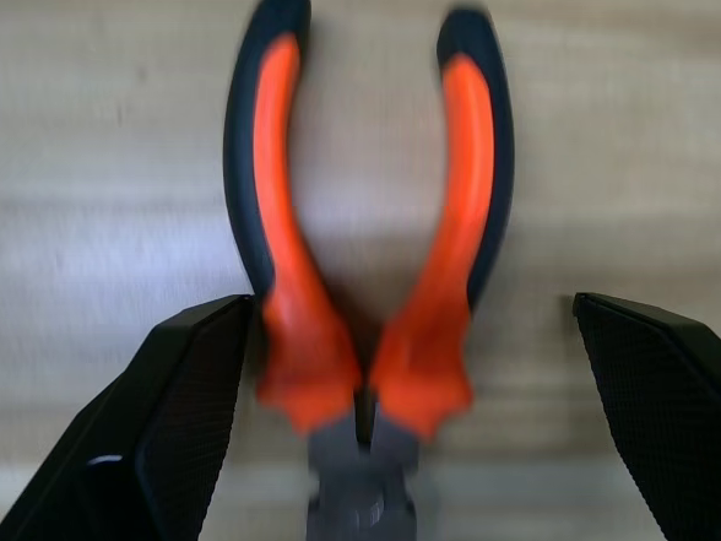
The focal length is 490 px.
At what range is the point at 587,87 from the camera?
0.112 meters

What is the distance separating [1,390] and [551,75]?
0.141 m

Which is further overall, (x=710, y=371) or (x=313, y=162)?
(x=313, y=162)

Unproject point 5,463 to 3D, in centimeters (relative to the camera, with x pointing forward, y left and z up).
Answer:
(10.1, 7.5, -4.0)

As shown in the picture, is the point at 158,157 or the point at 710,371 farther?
the point at 158,157

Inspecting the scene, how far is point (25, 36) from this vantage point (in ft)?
0.345

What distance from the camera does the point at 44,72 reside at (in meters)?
0.105

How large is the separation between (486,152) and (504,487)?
0.240 feet

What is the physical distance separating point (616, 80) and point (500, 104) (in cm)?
4.0

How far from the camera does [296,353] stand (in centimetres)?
9.2

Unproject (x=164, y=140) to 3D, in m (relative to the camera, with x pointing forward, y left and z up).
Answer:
(0.106, 0.043, 0.029)

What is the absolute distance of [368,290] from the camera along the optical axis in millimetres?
106

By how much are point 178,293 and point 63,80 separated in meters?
0.054

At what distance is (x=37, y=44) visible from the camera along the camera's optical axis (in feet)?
0.345

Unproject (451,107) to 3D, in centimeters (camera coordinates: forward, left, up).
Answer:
(9.8, -1.9, 3.3)

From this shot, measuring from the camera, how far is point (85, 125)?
0.345ft

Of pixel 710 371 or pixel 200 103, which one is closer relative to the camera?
pixel 710 371

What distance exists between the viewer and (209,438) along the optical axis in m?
0.076

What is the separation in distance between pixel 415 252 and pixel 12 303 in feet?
0.286

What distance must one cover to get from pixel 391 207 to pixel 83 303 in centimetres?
7.0

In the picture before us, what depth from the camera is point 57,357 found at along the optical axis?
10.3cm
